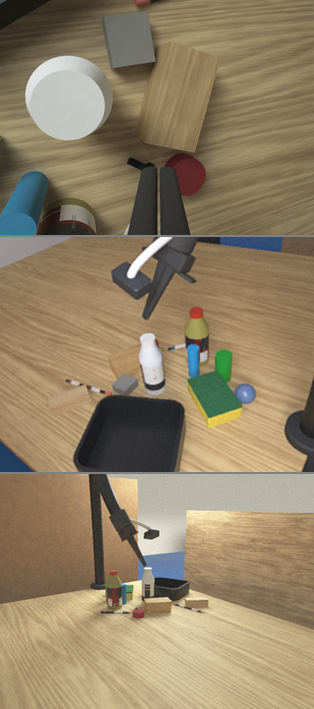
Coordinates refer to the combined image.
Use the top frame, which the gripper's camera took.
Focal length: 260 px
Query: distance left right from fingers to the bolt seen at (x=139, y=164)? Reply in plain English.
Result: Probably 19 millimetres to the left.
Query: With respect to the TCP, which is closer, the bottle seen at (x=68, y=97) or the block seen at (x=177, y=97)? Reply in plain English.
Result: That's the bottle.
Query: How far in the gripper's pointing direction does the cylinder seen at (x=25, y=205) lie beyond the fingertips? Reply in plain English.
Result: Around 41 millimetres forward.
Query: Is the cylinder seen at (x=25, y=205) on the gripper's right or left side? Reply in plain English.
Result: Easy: left.
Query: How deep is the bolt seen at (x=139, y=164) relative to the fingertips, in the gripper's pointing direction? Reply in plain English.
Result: About 119 millimetres, forward only.
